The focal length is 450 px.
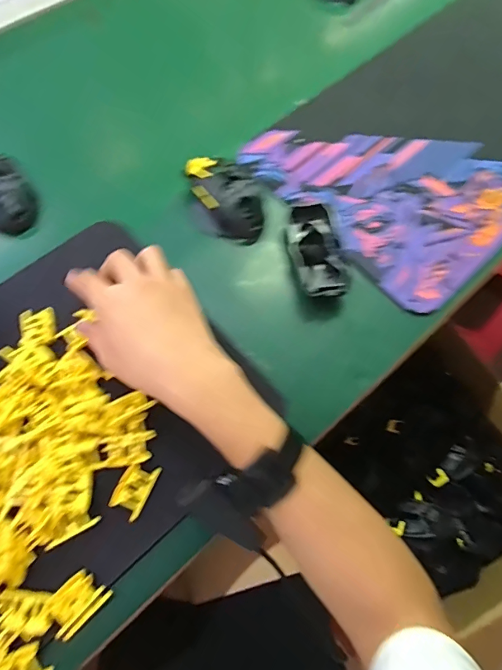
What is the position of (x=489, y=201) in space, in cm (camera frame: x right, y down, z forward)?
(28.5, -15.9, 53.4)

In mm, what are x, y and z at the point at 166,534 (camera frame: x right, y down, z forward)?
(-73, 173, 388)

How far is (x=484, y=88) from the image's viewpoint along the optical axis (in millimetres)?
625

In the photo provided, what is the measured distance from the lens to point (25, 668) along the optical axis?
339mm

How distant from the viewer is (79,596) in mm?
356

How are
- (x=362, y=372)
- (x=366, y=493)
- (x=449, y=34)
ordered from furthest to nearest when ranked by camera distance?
(x=366, y=493), (x=449, y=34), (x=362, y=372)

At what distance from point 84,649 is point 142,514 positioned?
0.106m

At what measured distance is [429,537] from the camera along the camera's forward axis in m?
0.744

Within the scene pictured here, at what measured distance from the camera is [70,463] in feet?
1.273

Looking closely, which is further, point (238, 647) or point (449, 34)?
point (449, 34)

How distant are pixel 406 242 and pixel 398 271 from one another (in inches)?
1.58

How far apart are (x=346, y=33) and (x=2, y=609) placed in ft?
3.800

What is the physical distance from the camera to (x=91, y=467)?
1.293ft

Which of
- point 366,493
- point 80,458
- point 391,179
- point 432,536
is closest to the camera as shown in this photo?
point 80,458

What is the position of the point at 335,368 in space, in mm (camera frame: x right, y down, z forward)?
(86, 34, 460)

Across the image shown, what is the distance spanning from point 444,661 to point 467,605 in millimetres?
595

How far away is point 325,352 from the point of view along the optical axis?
1.535ft

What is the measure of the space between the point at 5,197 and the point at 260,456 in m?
0.418

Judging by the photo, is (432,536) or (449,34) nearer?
(449,34)

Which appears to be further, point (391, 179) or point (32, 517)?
point (391, 179)

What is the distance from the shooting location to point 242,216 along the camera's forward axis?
49.0cm

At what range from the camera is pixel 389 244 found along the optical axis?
50.5 centimetres

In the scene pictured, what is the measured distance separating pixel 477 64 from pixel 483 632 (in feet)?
2.677
